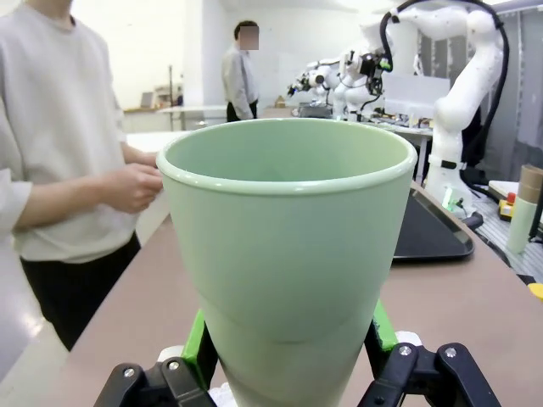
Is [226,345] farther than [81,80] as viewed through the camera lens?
No

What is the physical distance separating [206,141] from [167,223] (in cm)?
47.1

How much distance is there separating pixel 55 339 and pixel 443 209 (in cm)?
182.8

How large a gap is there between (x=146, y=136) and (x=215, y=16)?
11.190 ft

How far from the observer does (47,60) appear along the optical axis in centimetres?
40.3

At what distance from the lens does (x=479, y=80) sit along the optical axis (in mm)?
744

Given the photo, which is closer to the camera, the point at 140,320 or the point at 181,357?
the point at 181,357

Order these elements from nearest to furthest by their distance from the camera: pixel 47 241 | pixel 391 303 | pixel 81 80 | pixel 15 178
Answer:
pixel 391 303 → pixel 15 178 → pixel 47 241 → pixel 81 80

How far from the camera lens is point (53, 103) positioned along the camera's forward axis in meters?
0.432

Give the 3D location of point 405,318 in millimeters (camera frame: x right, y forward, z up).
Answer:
(155, 319, -126)

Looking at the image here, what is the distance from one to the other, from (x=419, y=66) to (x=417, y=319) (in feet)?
10.664

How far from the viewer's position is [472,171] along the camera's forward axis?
215.5 centimetres

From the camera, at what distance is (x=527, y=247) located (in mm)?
717

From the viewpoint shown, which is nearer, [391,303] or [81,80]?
[391,303]

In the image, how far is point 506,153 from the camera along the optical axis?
2.847 m

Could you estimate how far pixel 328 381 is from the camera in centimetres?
10.4

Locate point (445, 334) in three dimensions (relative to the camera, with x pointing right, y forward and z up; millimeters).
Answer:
(193, 288, -140)

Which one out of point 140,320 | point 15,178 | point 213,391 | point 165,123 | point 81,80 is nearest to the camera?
point 213,391

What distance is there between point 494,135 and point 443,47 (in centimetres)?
186.2

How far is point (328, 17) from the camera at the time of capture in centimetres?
439.0

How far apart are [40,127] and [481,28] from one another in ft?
3.769

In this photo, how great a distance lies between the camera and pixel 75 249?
1.597ft

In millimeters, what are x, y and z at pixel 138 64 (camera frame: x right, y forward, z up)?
(-2124, 4282, 2315)
